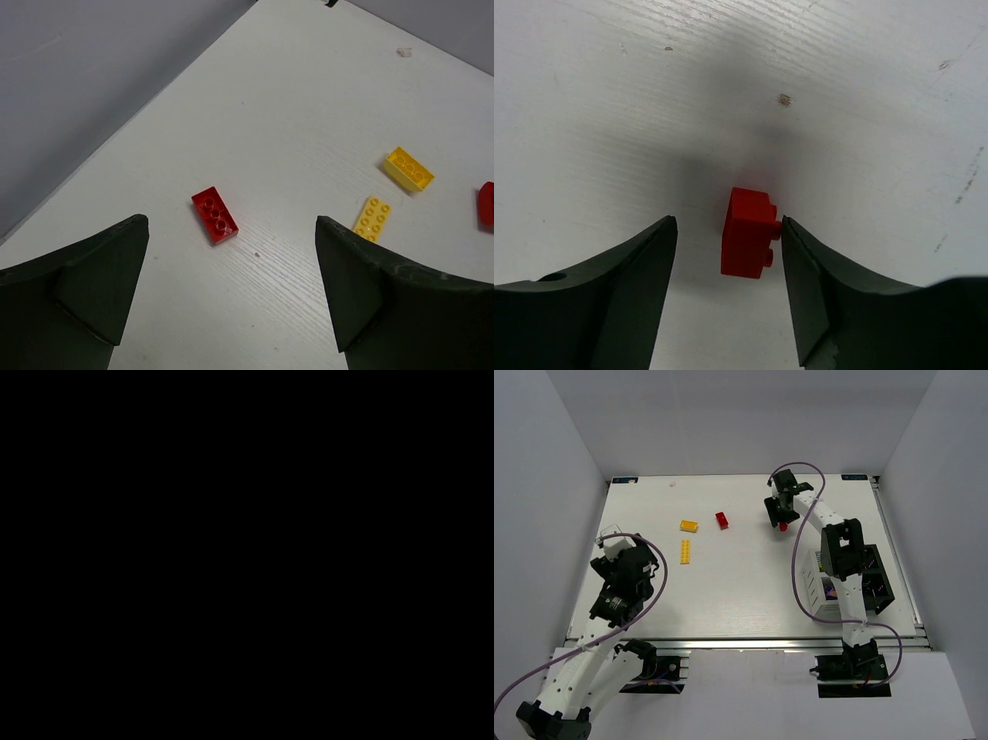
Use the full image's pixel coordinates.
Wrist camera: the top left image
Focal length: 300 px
How far to the left or right of where the gripper is pointing is the yellow brick at (x=410, y=168), in centimetres? Leave out the unit. Positive means right. Answer: 23.6
left or right of the gripper, the red brick at (x=214, y=216)? Answer: left
How far left/right must the TCP travel to sit in line with the flat yellow plate at (x=372, y=219), in centimetres? Leave out the unit. Positive means right. Answer: 17.3
